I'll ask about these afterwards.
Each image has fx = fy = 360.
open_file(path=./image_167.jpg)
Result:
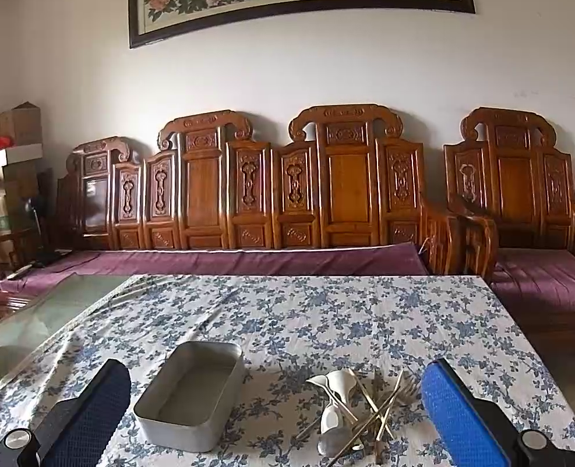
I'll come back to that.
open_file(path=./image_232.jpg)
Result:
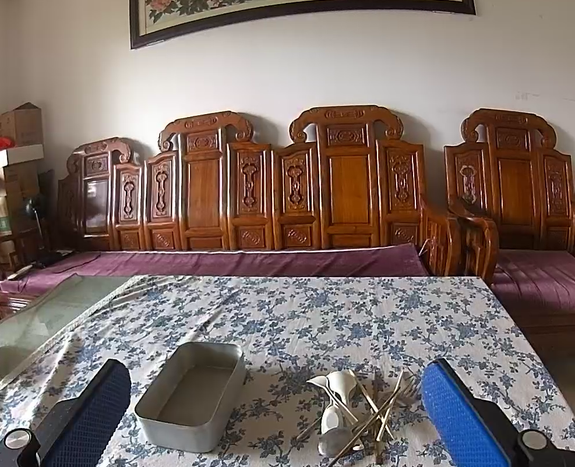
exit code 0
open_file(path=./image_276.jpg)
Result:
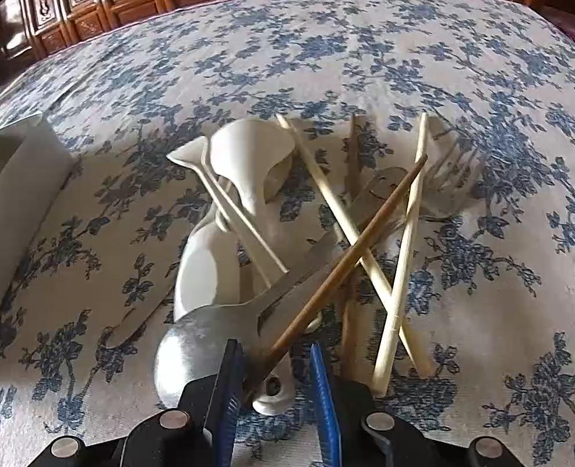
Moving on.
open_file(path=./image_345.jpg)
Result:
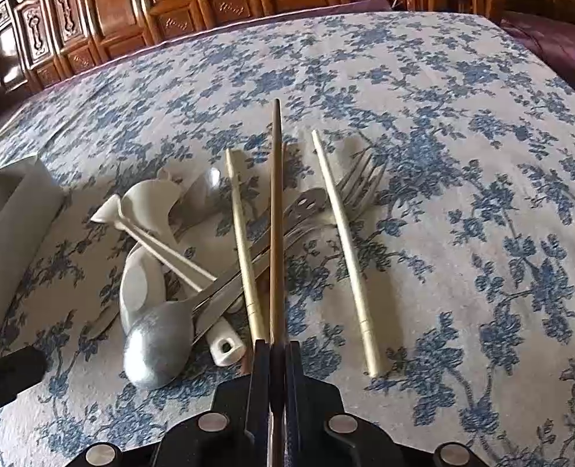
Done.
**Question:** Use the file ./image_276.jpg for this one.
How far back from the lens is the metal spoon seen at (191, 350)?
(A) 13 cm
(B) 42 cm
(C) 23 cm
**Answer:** A

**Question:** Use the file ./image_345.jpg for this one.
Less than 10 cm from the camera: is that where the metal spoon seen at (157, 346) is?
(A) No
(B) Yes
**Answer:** A

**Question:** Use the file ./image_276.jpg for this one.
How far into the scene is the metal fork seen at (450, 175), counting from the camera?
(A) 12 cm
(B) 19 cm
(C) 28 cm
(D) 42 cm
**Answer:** B

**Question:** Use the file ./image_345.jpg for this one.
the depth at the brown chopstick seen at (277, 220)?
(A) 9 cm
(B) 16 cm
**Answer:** B

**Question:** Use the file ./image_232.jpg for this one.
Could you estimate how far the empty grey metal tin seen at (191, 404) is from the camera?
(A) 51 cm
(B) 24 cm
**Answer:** A

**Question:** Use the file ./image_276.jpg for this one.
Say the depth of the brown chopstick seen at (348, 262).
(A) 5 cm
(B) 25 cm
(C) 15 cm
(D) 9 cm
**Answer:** C

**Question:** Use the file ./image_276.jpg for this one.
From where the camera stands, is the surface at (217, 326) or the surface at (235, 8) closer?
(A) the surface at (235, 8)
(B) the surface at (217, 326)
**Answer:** B

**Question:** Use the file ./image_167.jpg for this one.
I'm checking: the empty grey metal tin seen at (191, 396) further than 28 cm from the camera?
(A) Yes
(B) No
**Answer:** A

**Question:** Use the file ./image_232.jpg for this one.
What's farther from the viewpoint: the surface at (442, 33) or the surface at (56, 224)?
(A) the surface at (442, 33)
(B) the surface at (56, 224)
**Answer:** B

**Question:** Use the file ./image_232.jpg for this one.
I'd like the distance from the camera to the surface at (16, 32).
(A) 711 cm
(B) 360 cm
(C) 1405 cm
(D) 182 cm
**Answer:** D

